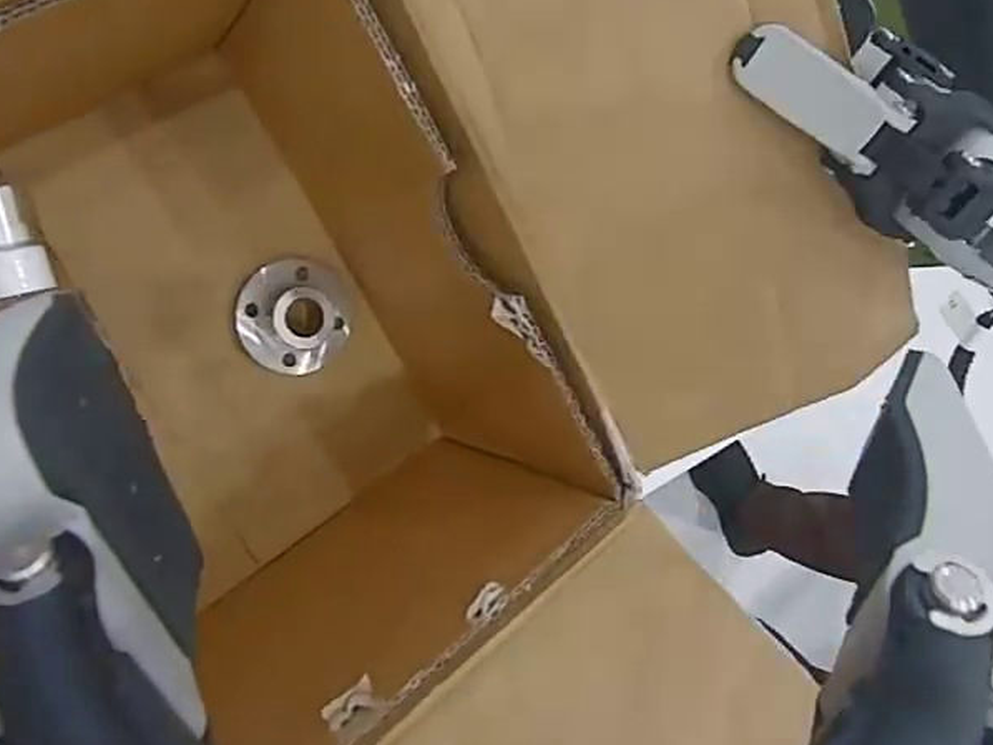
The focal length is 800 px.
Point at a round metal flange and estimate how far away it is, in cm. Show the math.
Pixel: (296, 304)
Endpoints: (251, 357), (334, 273)
Span in pixels = √((334 - 251)² + (357 - 273)²) = 118 px
Physical span ≈ 5.4 cm
Depth = focal length × physical span / span in pixels = 800 × 5.4 / 118 = 36.6 cm
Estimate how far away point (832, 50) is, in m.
0.25
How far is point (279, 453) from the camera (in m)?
0.37
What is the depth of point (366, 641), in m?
0.29
